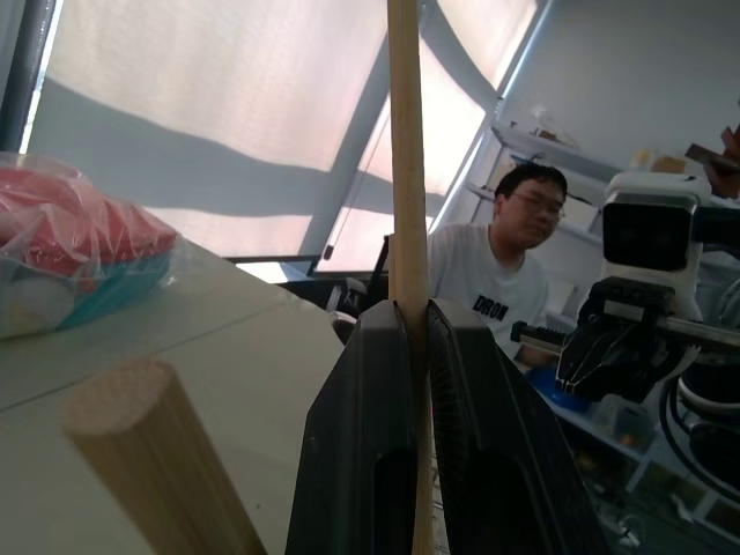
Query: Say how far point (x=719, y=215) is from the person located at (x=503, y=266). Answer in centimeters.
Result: 105.9
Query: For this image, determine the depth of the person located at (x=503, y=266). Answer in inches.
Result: 49.6
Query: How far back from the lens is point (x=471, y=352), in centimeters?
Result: 7.3
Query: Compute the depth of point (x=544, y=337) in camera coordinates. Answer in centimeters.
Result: 26.2
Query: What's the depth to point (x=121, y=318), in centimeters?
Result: 45.9
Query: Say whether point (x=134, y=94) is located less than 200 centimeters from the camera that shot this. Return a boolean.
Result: True
